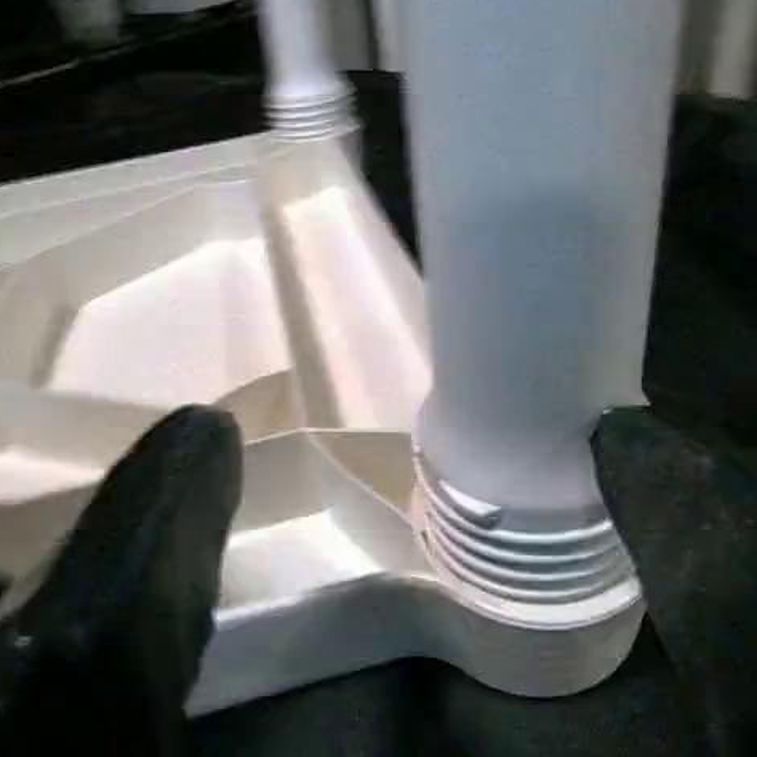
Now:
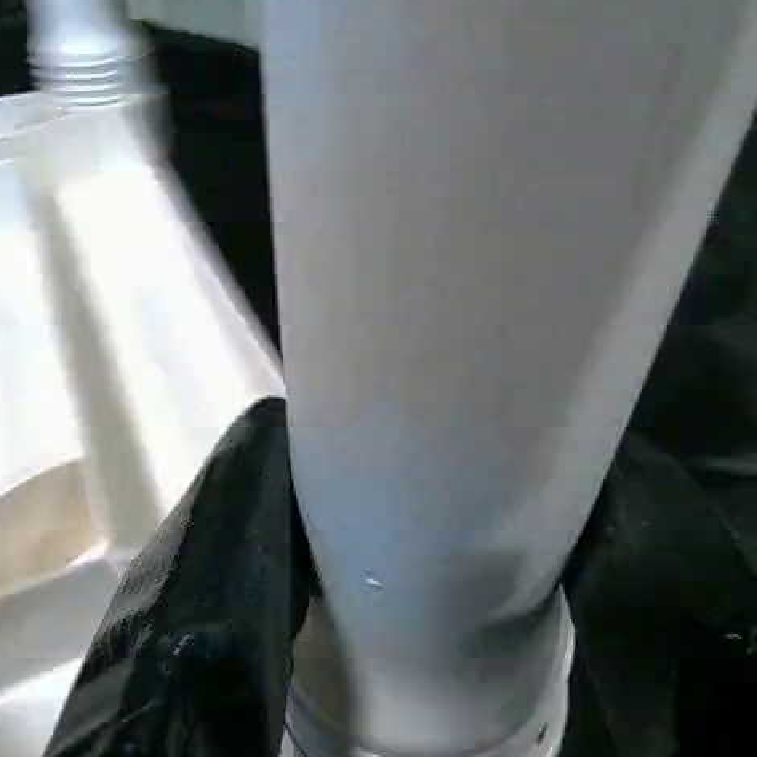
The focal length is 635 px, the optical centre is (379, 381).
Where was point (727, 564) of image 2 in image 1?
on the gripper
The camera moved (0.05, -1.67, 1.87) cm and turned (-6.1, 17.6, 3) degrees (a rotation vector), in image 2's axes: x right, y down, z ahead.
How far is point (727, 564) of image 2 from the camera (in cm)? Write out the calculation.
Same point in image 1: it moves with the camera, so can't triangulate
Estimated depth ≈ 6.4 cm
